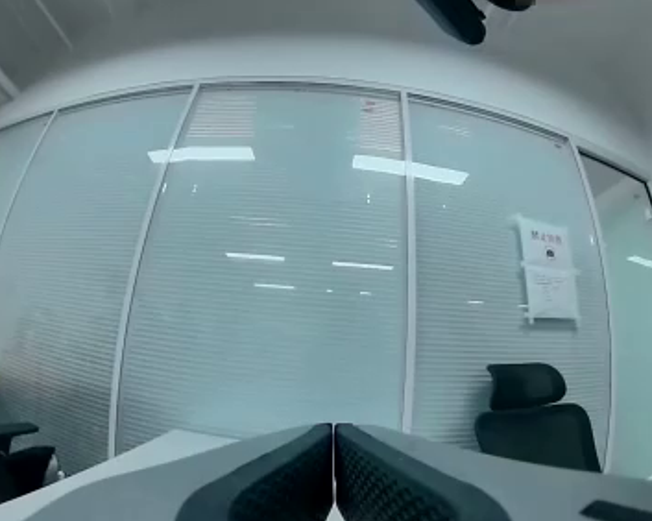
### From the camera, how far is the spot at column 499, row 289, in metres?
It's about 1.138 metres away.

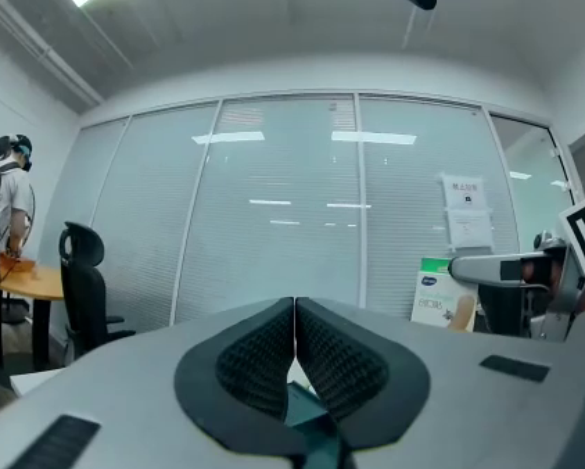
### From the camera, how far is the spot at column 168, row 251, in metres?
It's about 1.401 metres away.

